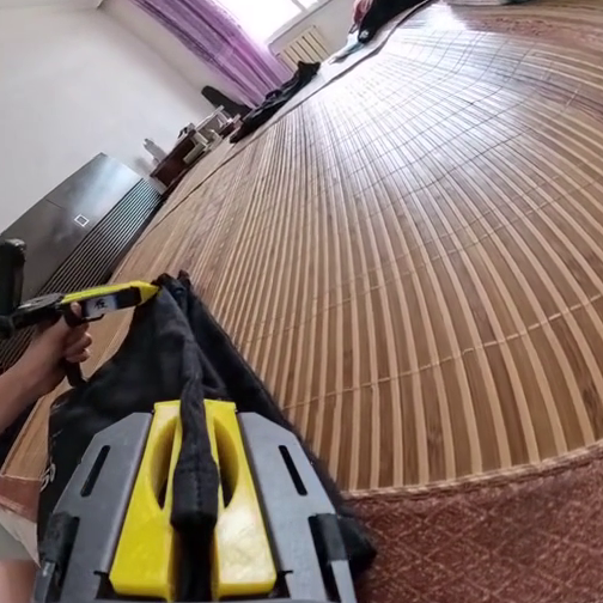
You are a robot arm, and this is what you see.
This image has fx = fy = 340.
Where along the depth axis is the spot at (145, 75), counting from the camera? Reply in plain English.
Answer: That's 2.93 m.
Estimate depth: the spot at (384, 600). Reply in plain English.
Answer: Approximately 0.10 m.
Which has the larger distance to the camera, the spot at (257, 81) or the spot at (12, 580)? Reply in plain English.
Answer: That's the spot at (257, 81).
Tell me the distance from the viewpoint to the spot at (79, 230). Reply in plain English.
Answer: 1.59 m, roughly.
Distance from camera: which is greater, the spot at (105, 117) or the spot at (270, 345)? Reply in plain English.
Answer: The spot at (105, 117), it's more distant.
